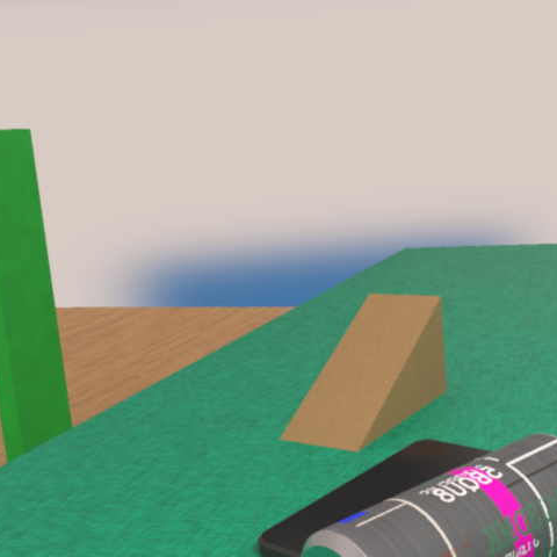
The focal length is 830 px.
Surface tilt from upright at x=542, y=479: 49°
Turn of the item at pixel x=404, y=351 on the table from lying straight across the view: 53°
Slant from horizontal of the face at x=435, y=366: 90°
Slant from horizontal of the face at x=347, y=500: 0°
